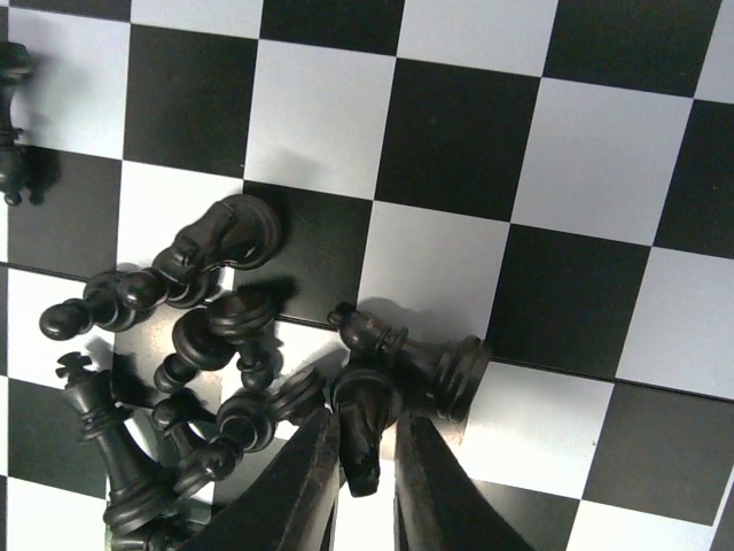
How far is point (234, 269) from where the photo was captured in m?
0.106

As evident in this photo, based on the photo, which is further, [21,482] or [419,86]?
[21,482]

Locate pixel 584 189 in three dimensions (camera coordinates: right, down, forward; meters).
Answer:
(0.048, -0.018, 0.098)

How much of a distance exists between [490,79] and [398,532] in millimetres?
93

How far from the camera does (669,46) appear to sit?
9.1 centimetres

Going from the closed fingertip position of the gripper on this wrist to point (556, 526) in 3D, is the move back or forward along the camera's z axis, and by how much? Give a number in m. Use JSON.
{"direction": "forward", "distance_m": 0.018}

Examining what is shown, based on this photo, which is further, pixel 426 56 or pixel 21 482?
pixel 21 482

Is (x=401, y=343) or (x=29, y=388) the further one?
(x=29, y=388)

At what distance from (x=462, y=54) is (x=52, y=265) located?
0.378ft

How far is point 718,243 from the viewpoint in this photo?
0.319 feet

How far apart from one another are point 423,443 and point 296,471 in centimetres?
2.1

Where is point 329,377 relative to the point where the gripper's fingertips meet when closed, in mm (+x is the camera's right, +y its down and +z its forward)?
(-11, -7, 17)

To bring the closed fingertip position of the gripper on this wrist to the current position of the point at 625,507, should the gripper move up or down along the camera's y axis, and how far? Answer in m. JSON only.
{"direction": "down", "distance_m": 0.026}

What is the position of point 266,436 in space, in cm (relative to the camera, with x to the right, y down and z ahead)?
(-2.5, 4.1, 11.1)

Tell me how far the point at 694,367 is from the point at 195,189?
125mm

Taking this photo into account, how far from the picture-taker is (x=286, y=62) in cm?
10.1

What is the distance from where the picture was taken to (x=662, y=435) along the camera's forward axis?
106mm

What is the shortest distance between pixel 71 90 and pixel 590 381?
143mm

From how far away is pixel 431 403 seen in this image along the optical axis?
11.0 centimetres

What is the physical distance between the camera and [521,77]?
96mm

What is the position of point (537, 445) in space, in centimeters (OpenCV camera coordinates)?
(4.2, 4.3, 11.0)

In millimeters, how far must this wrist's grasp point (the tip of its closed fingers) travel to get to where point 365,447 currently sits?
7

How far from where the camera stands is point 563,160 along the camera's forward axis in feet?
0.321

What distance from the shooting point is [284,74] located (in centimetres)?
10.1
